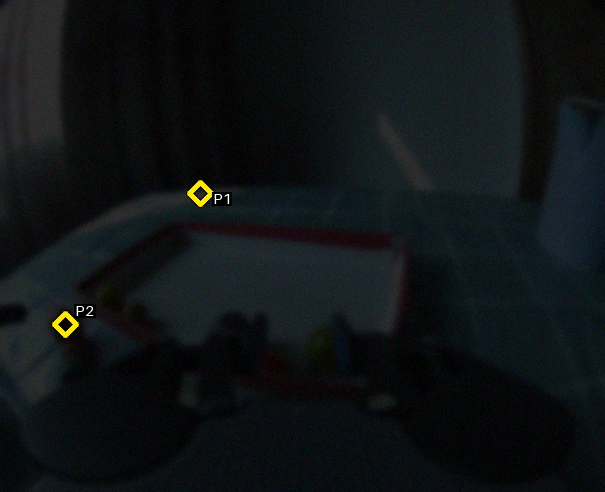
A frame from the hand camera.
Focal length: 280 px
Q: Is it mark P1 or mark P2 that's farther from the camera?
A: mark P1
